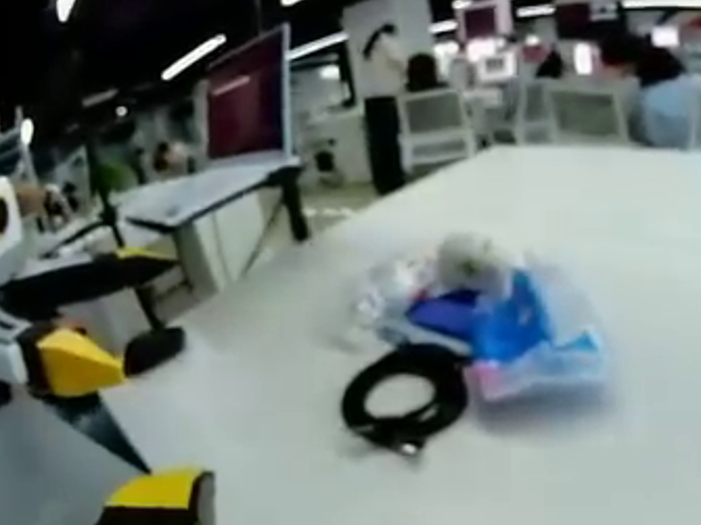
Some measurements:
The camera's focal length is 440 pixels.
Out of the point at column 695, row 137 and the point at column 574, row 63, which one is the farther away?
In this photo, of the point at column 695, row 137 and the point at column 574, row 63, the more distant one is the point at column 574, row 63.

Find which of the point at column 632, row 285 and the point at column 693, row 216 lies farther from the camera.
Depth comparison of the point at column 632, row 285 and the point at column 693, row 216: the farther is the point at column 693, row 216.

Please tell me the depth of the point at column 281, row 1 as seen from the camera.
The distance between the camera and the point at column 281, row 1 comes out to 198.8 inches.

How much is the distance from the point at column 281, row 1 to the point at column 574, row 63?
distance from the point at column 281, row 1 to the point at column 574, row 63 is roughly 153.2 inches

hey which is further back, the point at column 476, row 523 or the point at column 340, row 295
Of the pair the point at column 476, row 523 and the point at column 340, row 295, the one farther out is the point at column 340, row 295.

What is the distance between the point at column 340, row 295 and the point at column 695, row 137, measured point to point?
The 3D distance between the point at column 340, row 295 and the point at column 695, row 137 comes to 74.1 inches.

If I drew a straight line from the point at column 476, row 523 to the point at column 693, row 216, how long would it be?
Going straight from the point at column 476, row 523 to the point at column 693, row 216 covers 22.9 inches.

